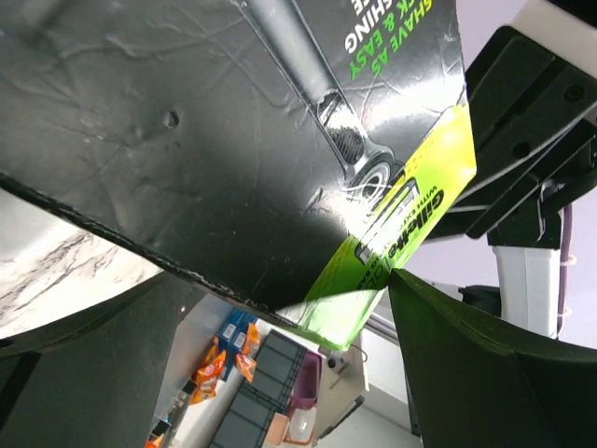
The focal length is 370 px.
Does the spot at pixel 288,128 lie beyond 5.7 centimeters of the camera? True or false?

true

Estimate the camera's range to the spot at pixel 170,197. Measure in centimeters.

roughly 7.6 centimeters

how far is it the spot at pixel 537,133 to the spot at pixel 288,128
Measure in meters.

roughly 0.145 meters

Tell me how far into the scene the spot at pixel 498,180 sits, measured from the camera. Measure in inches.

roughly 7.9 inches

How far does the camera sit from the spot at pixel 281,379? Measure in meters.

roughly 2.791 meters

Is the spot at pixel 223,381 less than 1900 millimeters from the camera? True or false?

true

